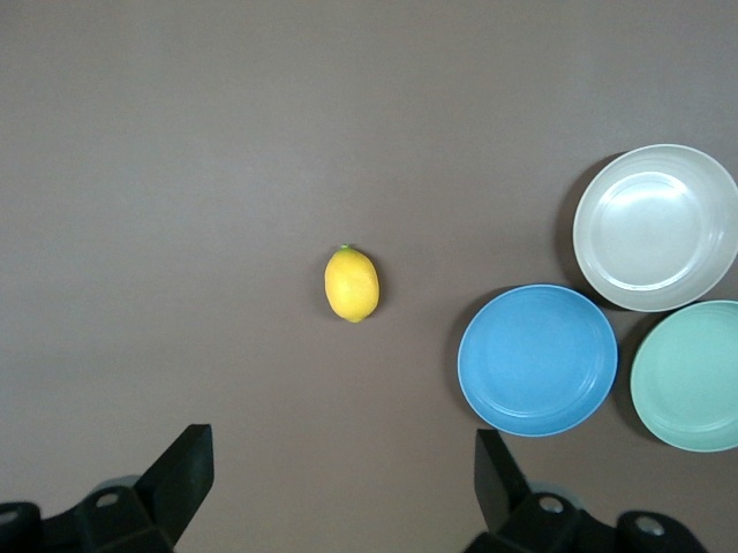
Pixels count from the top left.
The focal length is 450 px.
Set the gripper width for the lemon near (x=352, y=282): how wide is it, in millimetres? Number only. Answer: 75
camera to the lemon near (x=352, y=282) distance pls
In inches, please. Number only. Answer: 20.1
